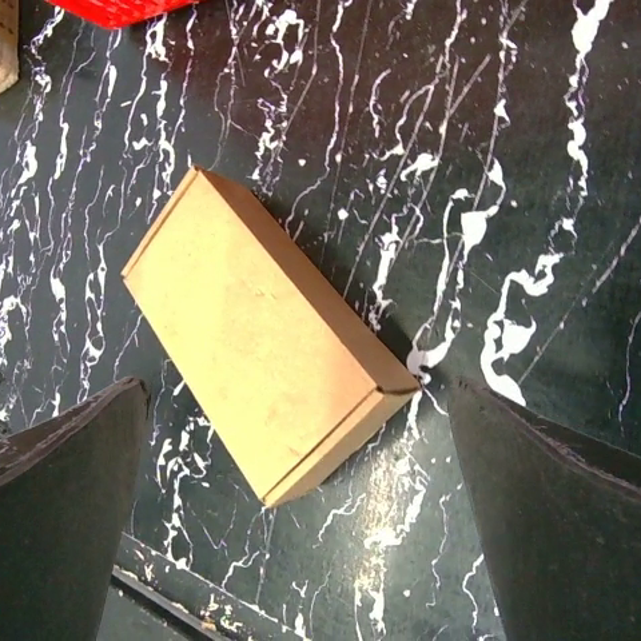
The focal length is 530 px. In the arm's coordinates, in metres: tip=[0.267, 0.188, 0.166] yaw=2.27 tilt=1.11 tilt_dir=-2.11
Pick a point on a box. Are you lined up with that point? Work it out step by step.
Box: at (293, 381)
Going straight down, the gripper lands at: (462, 396)
Gap right in the image ≈ -0.069 m
Gap up in the image ≈ 0.008 m
Image right, in the arm's axes = (cos(yaw), sin(yaw)) = (cos(2.27), sin(2.27)) = (-0.644, 0.765)
Image up, in the arm's axes = (-sin(yaw), cos(yaw)) = (-0.765, -0.644)
Move = gap right · image right + gap up · image up = -0.069 · (-0.644, 0.765) + 0.008 · (-0.765, -0.644) = (0.038, -0.058) m
New position = tip + move = (0.267, 0.188) + (0.038, -0.058) = (0.305, 0.130) m
Distance to move = √(0.038² + (-0.058)²) = 0.069 m
Lined up (within 0.02 m)? 0.069 ≥ 0.02, so no
